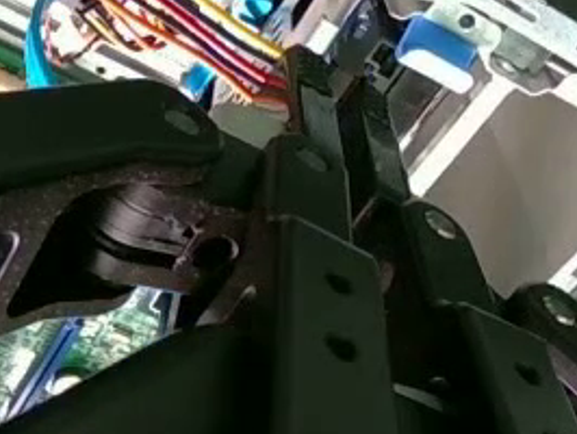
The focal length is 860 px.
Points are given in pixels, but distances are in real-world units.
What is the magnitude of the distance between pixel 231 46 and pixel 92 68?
20.3cm

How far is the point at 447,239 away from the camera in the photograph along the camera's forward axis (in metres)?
0.13

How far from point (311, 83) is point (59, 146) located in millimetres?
62

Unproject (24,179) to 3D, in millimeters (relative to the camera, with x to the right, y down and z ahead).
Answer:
(-27, -4, 88)

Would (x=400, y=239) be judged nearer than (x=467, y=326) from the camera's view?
No

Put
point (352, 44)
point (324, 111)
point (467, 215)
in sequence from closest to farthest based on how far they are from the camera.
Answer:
point (324, 111) → point (352, 44) → point (467, 215)

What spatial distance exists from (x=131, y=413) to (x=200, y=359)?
0.46 inches

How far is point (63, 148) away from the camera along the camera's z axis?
0.10 meters

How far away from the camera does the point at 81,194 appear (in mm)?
99

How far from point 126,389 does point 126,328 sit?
0.35 metres

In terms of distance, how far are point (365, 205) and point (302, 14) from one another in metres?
0.11

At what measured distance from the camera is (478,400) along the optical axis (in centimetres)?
9.2

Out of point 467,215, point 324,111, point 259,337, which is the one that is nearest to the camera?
point 259,337

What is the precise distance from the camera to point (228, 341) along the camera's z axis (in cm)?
9.0

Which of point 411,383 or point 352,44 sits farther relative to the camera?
point 352,44

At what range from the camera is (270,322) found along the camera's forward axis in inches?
3.41

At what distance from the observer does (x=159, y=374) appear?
8.1cm

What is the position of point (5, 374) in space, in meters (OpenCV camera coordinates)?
(-0.146, 0.081, 0.443)

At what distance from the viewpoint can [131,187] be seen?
106 mm

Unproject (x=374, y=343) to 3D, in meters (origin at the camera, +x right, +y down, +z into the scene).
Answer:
(0.009, 0.013, 0.088)

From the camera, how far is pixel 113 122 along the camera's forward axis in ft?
0.34

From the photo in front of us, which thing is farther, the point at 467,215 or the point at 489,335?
the point at 467,215

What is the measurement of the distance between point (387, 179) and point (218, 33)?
4.7cm
